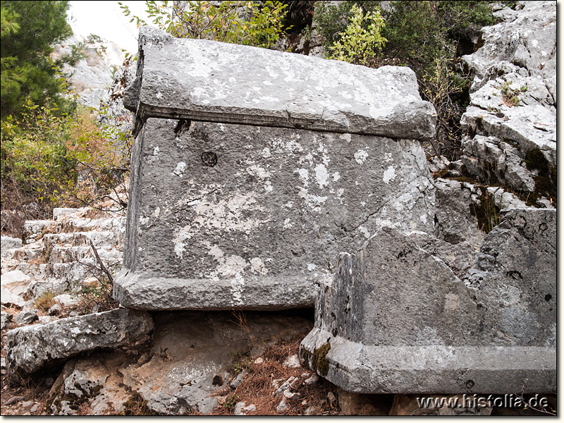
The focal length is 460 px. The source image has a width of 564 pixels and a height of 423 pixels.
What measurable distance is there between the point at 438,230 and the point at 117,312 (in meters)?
2.68

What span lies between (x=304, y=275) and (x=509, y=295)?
1204mm

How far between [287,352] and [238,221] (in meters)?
0.87

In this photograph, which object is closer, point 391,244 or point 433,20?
point 391,244

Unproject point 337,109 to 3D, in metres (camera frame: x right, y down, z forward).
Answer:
(0.37, -0.69, 3.07)

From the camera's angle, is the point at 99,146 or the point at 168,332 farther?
the point at 99,146

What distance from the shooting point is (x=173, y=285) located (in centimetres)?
269

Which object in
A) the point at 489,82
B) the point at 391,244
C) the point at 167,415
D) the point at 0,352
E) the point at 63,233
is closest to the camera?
the point at 391,244

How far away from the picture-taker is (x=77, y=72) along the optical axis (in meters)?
28.7

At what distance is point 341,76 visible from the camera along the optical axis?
11.0 feet

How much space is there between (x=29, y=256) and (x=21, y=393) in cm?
403

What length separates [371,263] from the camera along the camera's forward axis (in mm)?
2074

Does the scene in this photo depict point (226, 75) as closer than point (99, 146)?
Yes

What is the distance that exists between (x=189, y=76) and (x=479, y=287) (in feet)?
6.85

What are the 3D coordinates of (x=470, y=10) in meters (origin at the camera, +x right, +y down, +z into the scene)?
(3.44, -3.65, 8.30)

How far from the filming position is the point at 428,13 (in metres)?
8.40

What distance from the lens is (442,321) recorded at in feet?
6.95

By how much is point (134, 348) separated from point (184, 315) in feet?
1.26

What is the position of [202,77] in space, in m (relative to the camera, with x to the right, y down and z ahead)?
(-0.51, -0.86, 2.94)

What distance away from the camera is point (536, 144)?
14.7ft

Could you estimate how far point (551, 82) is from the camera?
565cm

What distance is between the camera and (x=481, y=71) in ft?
22.6

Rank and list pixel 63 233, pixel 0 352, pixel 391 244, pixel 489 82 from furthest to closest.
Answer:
pixel 63 233 → pixel 489 82 → pixel 0 352 → pixel 391 244
